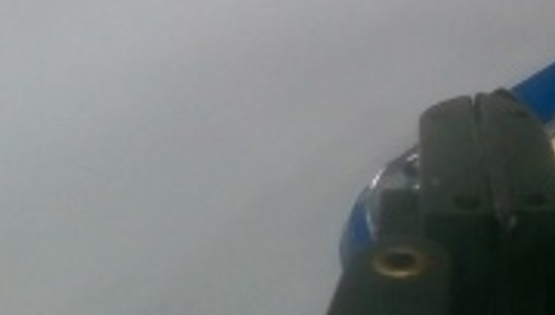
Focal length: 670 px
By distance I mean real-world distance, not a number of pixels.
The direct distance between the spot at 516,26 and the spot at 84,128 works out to 11 centimeters.
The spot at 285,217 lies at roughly 14 centimeters from the camera.
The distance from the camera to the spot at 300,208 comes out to 15 centimeters.
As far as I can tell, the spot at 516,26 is 17 centimeters from the camera.
